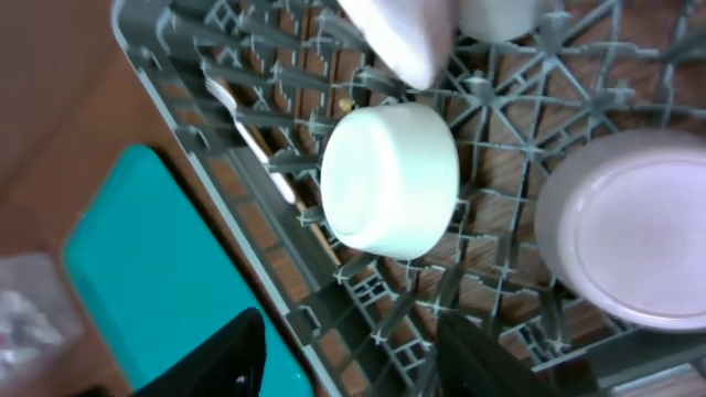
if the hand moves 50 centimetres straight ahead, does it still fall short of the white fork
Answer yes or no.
No.

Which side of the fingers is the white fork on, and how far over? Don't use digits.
Fourteen centimetres to the left.

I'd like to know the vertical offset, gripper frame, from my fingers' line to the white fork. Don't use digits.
Two centimetres up.

